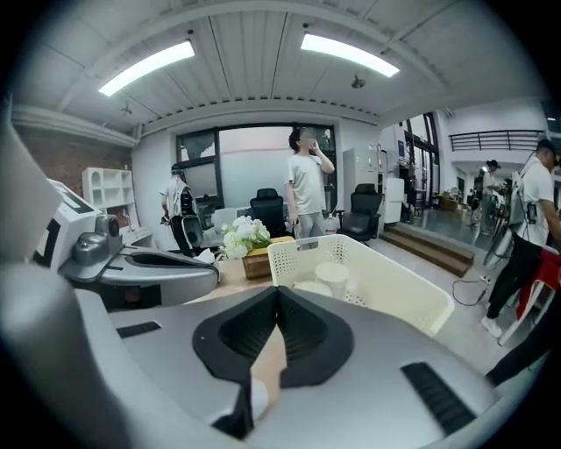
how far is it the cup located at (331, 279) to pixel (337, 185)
3.01 m

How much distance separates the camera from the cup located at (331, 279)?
0.27 m

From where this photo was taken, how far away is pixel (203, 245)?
2.44 m

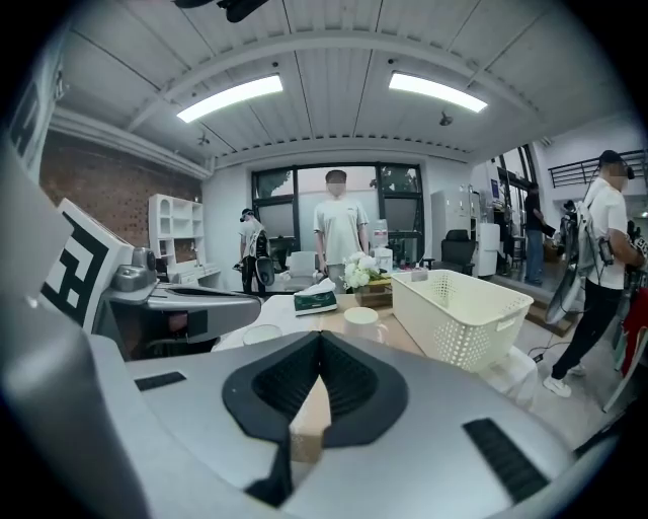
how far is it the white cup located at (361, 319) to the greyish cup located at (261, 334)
0.22 m

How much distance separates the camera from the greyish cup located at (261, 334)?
0.28 m

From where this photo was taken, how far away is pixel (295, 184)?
2.90 m

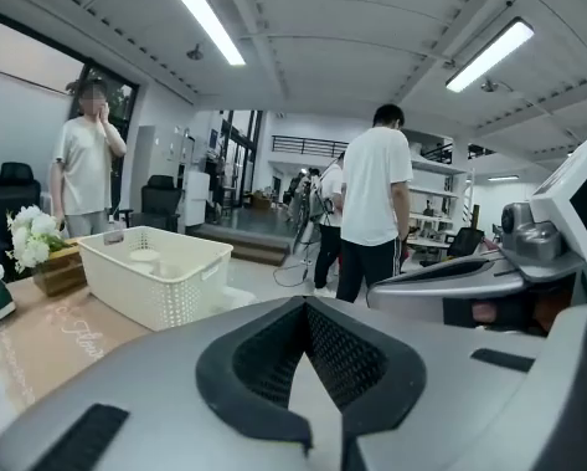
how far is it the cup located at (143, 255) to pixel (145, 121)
3.06 m

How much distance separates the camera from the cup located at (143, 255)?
0.44 m

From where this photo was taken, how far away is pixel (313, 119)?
4.65 m

